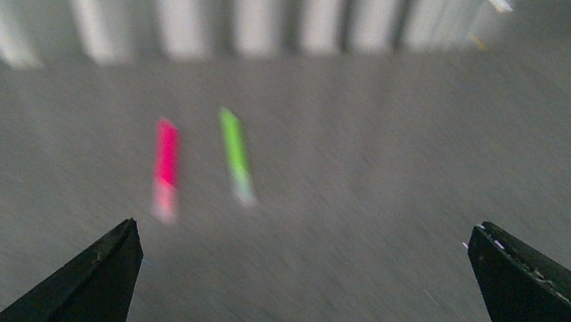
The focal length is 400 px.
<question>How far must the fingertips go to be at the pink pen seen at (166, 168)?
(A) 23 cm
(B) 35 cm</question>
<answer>B</answer>
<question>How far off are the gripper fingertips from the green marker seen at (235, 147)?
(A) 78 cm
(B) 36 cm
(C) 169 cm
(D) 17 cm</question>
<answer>B</answer>
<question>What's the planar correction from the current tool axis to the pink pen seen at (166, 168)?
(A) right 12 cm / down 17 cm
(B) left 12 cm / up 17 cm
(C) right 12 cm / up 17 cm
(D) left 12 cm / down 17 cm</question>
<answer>D</answer>
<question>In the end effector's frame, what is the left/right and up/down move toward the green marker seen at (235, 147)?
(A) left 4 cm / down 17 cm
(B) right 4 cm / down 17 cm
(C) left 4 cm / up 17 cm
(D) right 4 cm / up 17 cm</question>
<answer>A</answer>
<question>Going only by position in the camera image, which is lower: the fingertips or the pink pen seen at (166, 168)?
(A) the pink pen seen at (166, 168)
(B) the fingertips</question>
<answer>B</answer>
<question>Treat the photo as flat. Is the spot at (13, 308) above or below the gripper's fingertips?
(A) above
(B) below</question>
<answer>B</answer>
